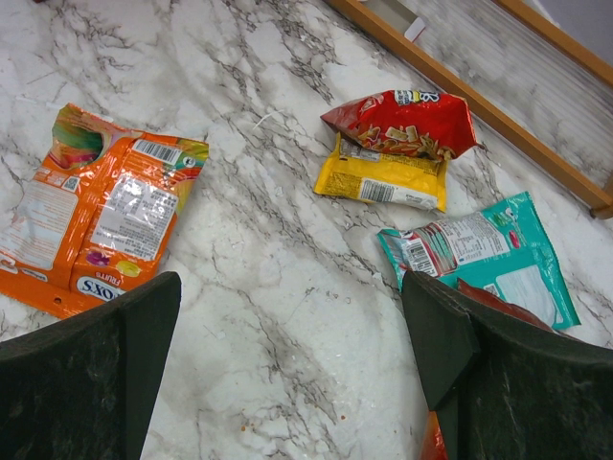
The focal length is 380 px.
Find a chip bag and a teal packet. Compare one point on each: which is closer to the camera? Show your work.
Chip bag: at (86, 237), depth: about 28.9 cm
Teal packet: at (496, 248), depth: about 34.2 cm
Comparison: 28.9 < 34.2
Closer: chip bag
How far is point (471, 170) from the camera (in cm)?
40.5
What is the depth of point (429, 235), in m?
0.333
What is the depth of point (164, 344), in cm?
13.0
